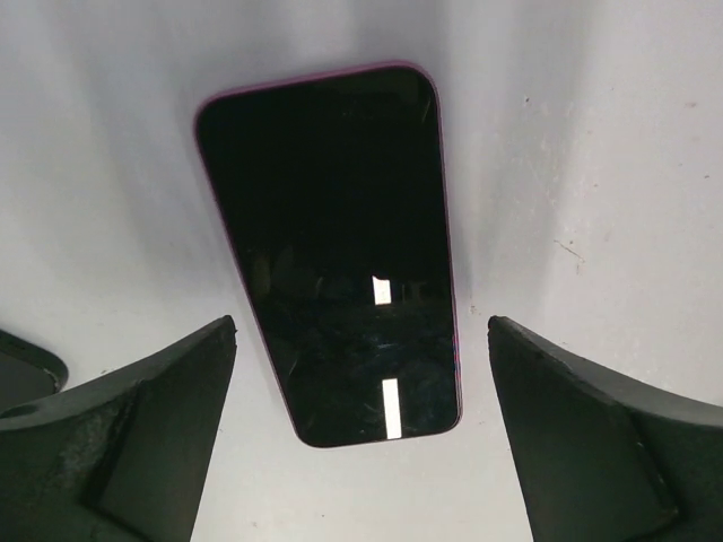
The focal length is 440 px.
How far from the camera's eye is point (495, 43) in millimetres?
122

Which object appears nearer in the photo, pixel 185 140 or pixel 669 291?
pixel 185 140

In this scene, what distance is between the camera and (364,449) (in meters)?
0.210

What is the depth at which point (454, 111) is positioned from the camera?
0.132 m

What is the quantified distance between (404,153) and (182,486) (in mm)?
108

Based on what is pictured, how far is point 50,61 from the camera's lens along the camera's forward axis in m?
0.124

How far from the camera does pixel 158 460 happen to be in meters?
0.095

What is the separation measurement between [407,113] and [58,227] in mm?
123

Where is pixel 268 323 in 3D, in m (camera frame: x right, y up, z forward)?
(-0.036, -0.018, 0.162)

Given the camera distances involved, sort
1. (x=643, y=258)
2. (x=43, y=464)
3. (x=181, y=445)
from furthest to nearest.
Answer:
(x=643, y=258) > (x=181, y=445) > (x=43, y=464)

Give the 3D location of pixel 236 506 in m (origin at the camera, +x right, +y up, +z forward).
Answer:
(-0.069, -0.124, 0.233)

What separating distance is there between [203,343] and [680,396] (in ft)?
0.360

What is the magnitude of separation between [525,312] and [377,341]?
0.058 meters

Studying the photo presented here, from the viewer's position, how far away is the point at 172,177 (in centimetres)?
14.1

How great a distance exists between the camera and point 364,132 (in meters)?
0.131

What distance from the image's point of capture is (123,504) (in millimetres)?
82

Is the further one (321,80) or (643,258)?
(643,258)
